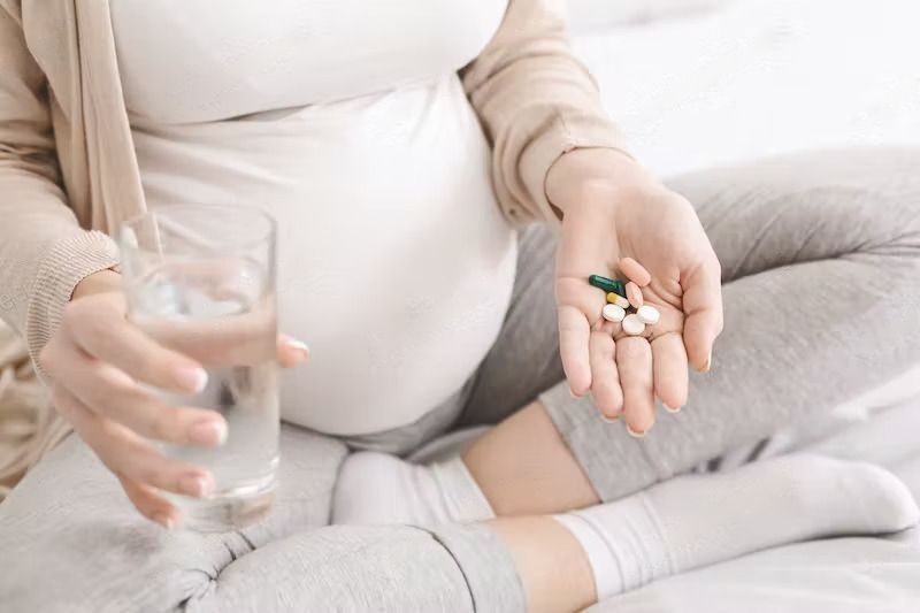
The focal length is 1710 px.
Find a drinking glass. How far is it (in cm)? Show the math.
Location: (220, 331)
Edges: (190, 205), (247, 525)
Apparent size = √((247 - 190)² + (525 - 205)²) = 325 px
Actual size ≈ 14.0 cm
Distance from the camera = focal length · actual size / apparent size = 1710 · 14.0 / 325 = 73.7 cm
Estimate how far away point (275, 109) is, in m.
0.984
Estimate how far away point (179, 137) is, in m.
0.973
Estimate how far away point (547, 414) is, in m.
1.044
